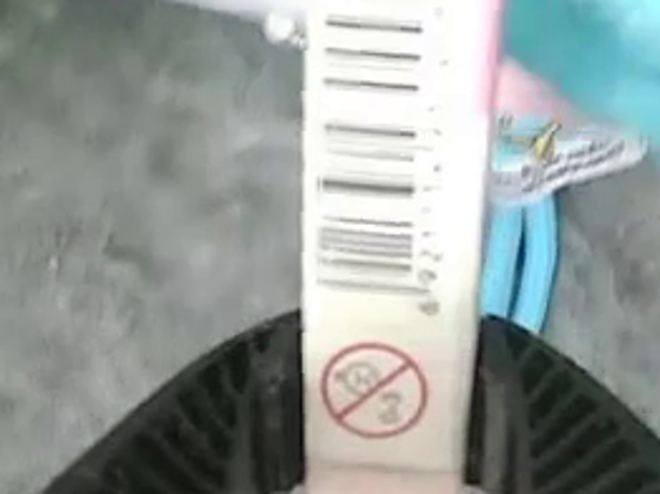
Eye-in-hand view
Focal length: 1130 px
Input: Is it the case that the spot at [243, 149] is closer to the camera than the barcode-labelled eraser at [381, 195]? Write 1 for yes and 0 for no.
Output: 0
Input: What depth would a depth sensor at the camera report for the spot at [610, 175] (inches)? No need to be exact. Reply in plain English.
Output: The camera sees the spot at [610, 175] at a depth of 8 in.
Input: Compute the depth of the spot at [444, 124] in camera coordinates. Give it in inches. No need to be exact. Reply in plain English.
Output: Looking through the camera, the spot at [444, 124] is about 4 in away.
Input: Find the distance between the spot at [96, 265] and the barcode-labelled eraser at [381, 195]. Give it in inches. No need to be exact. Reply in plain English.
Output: Measured in 3D, the distance from the spot at [96, 265] to the barcode-labelled eraser at [381, 195] is 5 in.
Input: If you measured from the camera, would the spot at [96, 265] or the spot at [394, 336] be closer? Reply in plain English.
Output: Of the spot at [96, 265] and the spot at [394, 336], nearest the camera position is the spot at [394, 336].
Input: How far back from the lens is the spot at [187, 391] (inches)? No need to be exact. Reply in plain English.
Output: From the viewpoint of this photo, the spot at [187, 391] is 4 in away.
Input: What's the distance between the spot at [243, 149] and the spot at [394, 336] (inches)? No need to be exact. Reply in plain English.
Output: As the crow flies, the spot at [243, 149] to the spot at [394, 336] is 4 in.
